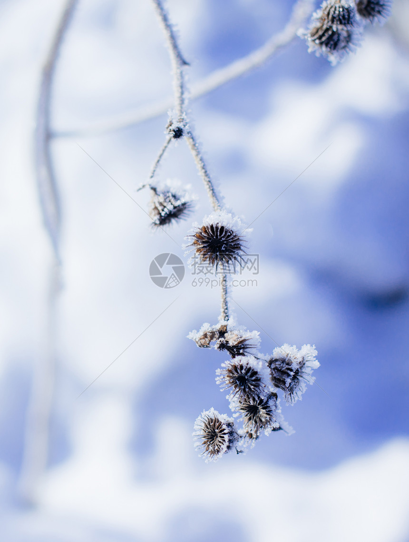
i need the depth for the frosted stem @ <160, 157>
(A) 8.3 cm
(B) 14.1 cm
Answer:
B
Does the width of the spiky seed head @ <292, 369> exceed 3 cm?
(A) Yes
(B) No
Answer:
B
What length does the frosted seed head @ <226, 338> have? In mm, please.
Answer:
23 mm
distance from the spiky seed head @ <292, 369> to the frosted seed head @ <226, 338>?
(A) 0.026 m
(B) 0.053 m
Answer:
A
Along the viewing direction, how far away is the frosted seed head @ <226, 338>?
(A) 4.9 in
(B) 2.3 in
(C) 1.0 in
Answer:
A
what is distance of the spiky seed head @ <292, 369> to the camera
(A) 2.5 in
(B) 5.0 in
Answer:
B
